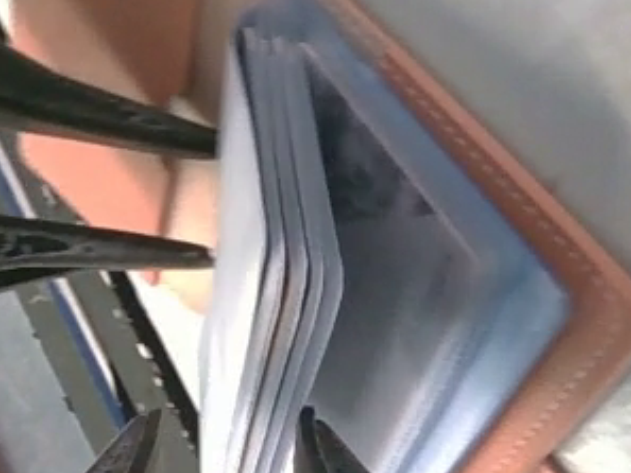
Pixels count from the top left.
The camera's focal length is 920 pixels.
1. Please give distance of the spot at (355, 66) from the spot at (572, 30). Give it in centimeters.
3.9
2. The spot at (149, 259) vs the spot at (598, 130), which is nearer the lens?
spot at (598, 130)
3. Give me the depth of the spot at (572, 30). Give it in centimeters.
12.1
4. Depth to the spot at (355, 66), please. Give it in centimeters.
15.0
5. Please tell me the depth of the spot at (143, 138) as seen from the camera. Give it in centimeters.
17.8
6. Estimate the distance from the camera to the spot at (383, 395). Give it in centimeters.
15.7
